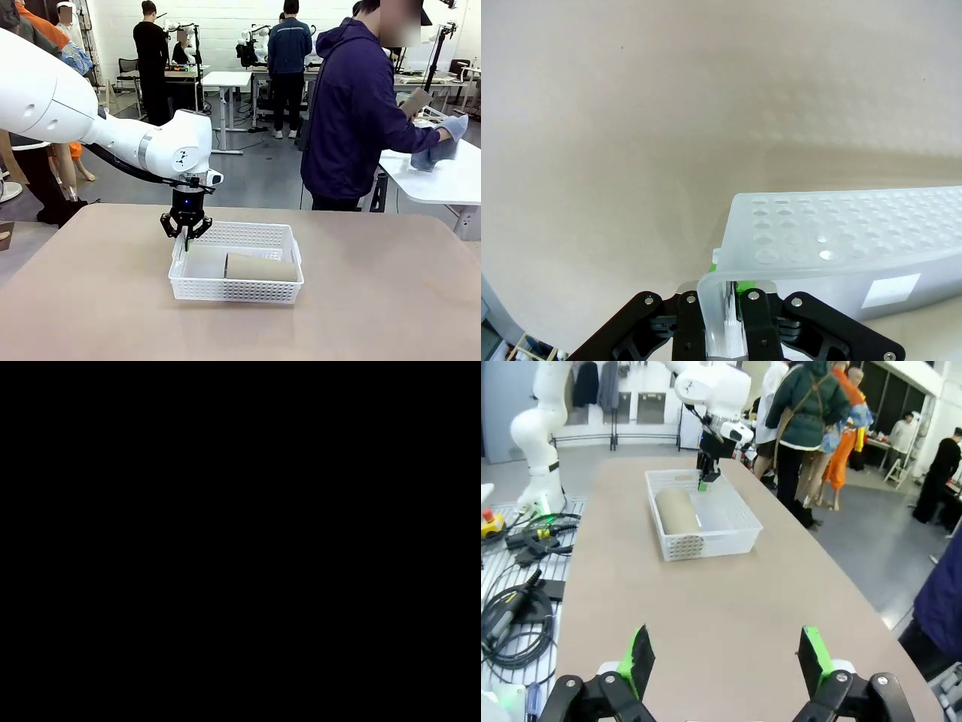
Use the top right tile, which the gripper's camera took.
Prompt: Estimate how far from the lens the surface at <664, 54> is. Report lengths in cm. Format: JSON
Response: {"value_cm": 13.8}

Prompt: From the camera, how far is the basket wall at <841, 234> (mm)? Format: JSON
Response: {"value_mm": 106}

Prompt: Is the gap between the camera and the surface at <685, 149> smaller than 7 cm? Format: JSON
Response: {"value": false}

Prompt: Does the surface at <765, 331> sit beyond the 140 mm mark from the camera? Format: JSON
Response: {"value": false}

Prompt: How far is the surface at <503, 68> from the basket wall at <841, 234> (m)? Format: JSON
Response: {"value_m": 0.252}

